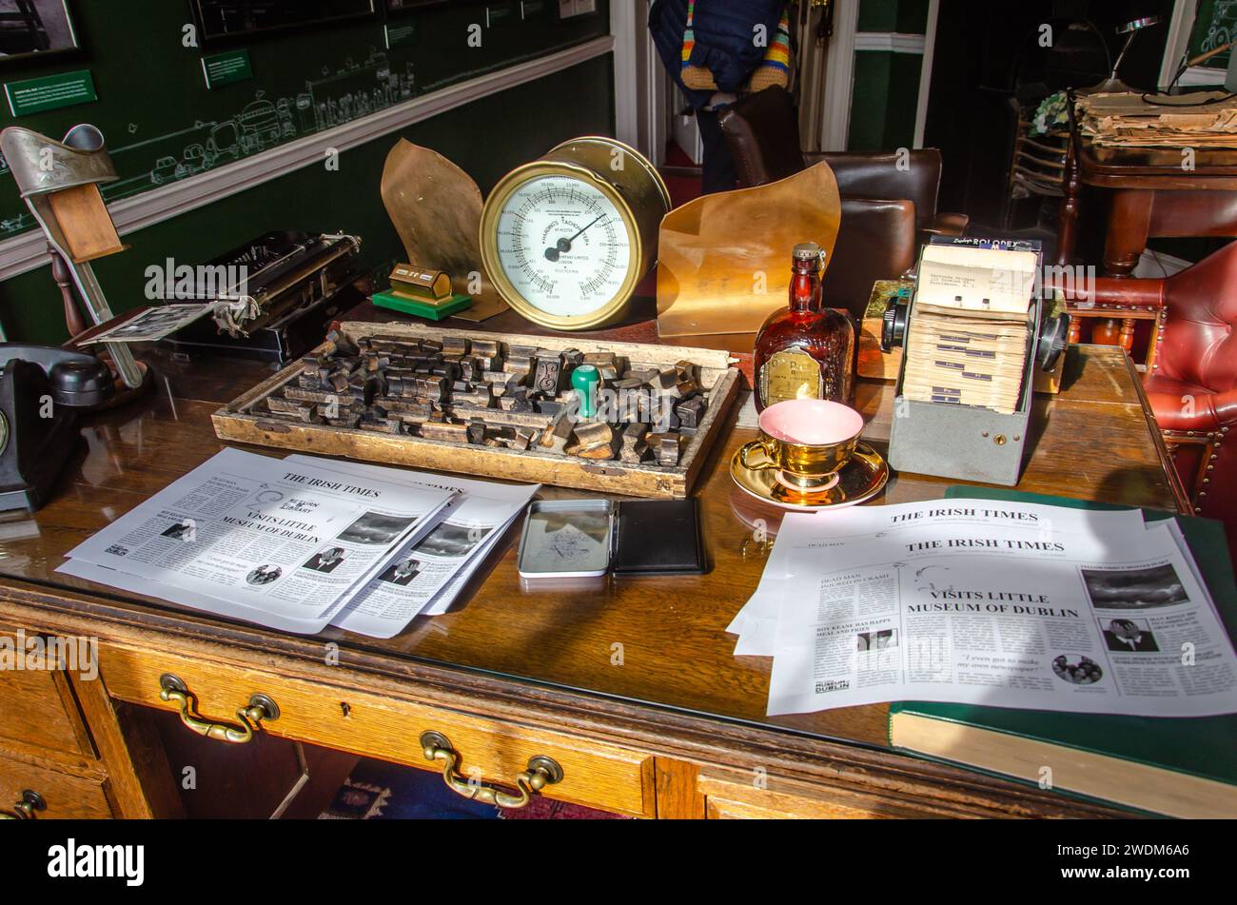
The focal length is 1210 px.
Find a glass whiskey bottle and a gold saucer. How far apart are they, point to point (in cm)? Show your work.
Glass whiskey bottle: at (805, 343), depth ≈ 113.8 cm
Gold saucer: at (834, 497), depth ≈ 105.7 cm
Difference in the image plane ≈ 14.2 cm
Depth difference = 113.8 - 105.7 = 8.1 cm
Total distance = √(difference in the image plane² + depth difference²) = √(14.2² + 8.1²) = 16.3 cm
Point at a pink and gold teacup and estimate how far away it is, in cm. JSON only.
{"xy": [804, 442], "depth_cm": 104.7}
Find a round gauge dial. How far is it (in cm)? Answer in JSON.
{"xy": [573, 232], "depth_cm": 133.5}
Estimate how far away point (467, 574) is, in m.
0.986
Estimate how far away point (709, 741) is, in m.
0.840
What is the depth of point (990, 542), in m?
0.981
